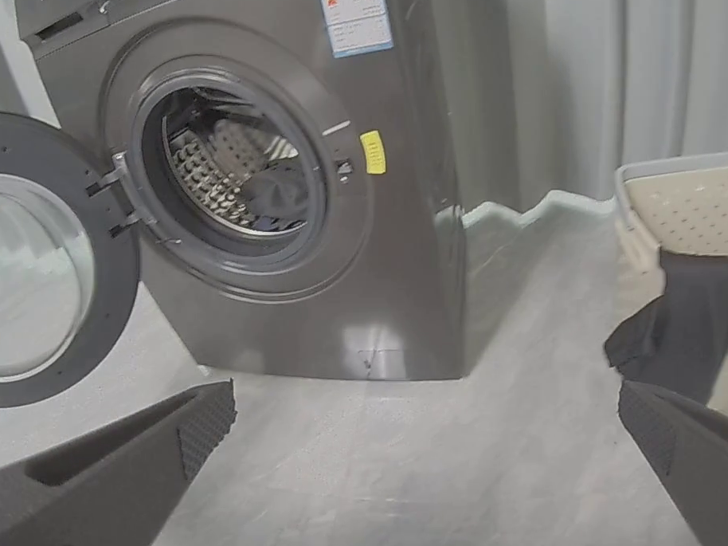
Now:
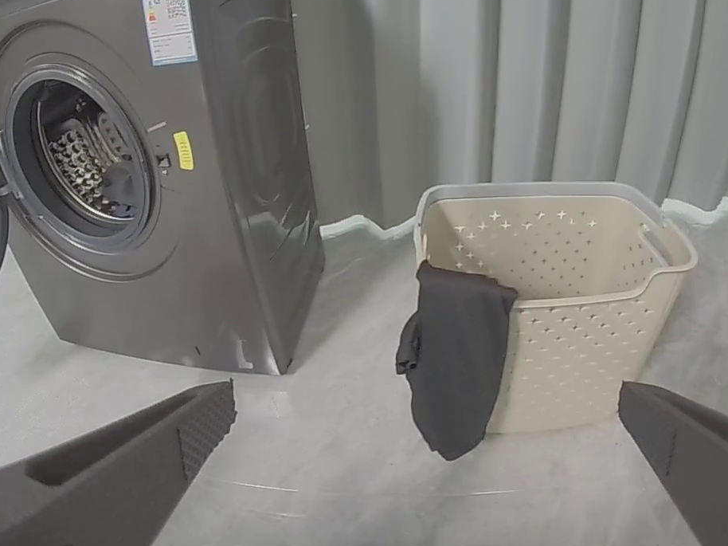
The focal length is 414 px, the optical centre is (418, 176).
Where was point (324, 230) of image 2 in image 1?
[465, 220]
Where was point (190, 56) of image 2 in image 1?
[384, 42]
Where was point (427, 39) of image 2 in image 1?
[554, 11]
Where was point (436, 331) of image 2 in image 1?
[683, 319]
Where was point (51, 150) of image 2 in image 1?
[176, 167]
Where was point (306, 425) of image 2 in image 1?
[496, 428]
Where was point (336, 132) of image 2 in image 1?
[467, 117]
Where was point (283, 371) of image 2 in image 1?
[458, 375]
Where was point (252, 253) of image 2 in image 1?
[440, 252]
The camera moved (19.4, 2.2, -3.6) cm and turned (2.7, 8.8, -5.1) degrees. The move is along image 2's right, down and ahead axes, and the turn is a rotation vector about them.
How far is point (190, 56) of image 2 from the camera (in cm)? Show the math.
Same point in image 1: (384, 42)
Lens distortion: too large to triangulate
Depth ≈ 47.0 cm
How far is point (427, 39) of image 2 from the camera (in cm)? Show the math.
Same point in image 1: (554, 11)
Lens distortion: too large to triangulate
Depth ≈ 105.1 cm
